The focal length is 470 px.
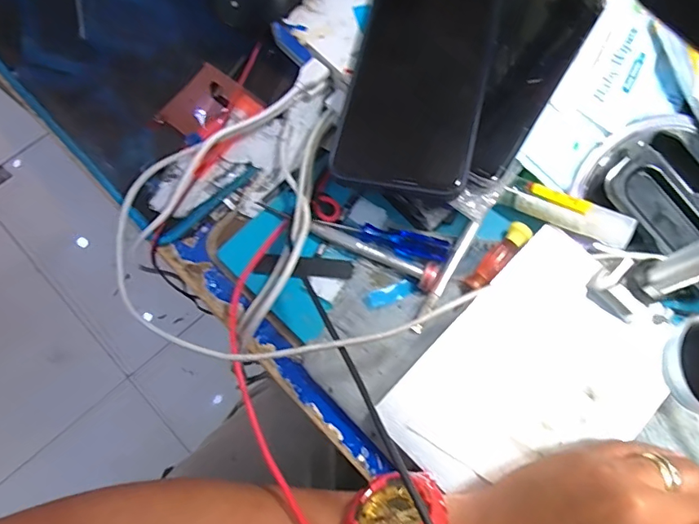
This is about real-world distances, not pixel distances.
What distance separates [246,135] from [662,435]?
1.070 feet

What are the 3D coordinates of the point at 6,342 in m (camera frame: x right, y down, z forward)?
(-0.911, 0.219, 1.388)

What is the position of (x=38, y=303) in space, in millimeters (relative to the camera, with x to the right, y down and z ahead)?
(-813, 112, 1361)

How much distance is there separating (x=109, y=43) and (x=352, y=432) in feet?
1.073

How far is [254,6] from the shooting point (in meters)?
0.329

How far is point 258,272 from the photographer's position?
30.4cm

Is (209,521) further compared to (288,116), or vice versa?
(288,116)

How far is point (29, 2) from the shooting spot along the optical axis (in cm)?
36.4

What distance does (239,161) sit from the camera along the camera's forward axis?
0.330m

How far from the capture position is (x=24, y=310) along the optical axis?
4.431ft

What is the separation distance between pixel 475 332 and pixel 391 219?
92 mm

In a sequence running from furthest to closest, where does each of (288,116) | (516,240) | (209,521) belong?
(288,116), (516,240), (209,521)

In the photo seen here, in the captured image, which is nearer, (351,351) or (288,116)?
(351,351)

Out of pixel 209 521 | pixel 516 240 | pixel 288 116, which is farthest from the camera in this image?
pixel 288 116

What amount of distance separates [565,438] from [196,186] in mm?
277

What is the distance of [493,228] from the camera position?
0.306 meters

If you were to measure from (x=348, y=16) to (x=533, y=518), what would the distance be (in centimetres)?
31.3

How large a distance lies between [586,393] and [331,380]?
0.149 meters

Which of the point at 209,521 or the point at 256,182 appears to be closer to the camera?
the point at 209,521

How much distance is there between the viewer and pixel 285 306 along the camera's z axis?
0.980 feet

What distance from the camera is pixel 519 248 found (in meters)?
0.287

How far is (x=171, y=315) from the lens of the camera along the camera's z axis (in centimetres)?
112.7

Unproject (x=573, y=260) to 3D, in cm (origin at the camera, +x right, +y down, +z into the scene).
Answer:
(14.1, -0.1, 28.3)
